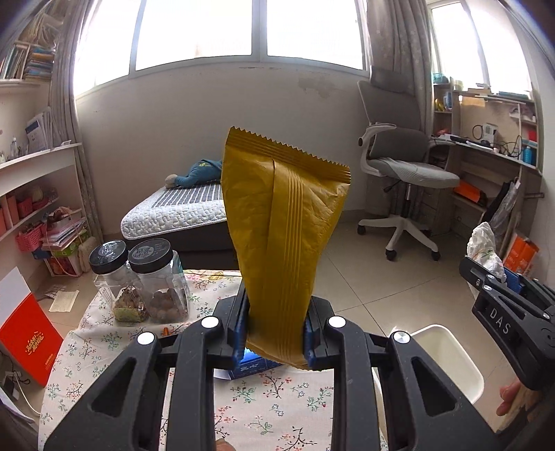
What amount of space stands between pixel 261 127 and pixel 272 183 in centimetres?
116.9

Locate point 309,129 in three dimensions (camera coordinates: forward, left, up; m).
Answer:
(1.171, -0.220, 0.597)

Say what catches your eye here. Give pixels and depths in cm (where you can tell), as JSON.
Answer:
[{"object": "flowered table", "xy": [271, 409], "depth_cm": 23.1}, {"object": "red box", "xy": [28, 340]}, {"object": "yellow snack wrapper", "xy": [284, 222], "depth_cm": 8.6}, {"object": "bin", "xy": [447, 350]}, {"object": "blue box", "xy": [250, 368], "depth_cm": 28.3}]

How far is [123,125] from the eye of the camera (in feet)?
3.01

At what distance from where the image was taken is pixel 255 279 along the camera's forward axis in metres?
0.08

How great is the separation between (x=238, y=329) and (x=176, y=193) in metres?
0.85

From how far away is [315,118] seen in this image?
1144 mm

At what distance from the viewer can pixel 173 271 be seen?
36.0 centimetres

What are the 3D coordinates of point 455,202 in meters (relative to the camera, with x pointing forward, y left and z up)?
(1.142, -1.344, 0.201)

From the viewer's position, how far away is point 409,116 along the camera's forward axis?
104.0cm

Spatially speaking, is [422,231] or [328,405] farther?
[422,231]

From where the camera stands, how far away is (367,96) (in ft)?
3.31

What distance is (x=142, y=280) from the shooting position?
32.5 centimetres

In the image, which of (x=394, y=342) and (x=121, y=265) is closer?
(x=394, y=342)

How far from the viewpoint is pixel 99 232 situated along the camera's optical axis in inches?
41.54

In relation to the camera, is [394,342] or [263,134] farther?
[263,134]

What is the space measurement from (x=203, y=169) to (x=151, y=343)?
90.8cm

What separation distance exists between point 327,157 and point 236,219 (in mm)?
1306
